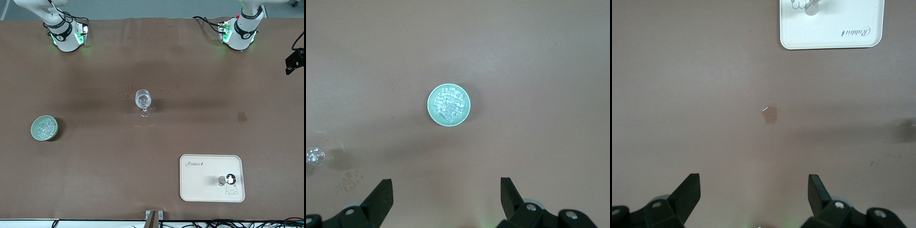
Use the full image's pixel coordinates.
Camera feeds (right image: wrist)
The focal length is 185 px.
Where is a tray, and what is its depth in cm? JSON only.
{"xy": [840, 40], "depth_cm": 56.8}
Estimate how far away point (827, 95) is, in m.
0.60
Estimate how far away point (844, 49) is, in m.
0.57
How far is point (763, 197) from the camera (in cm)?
66.7
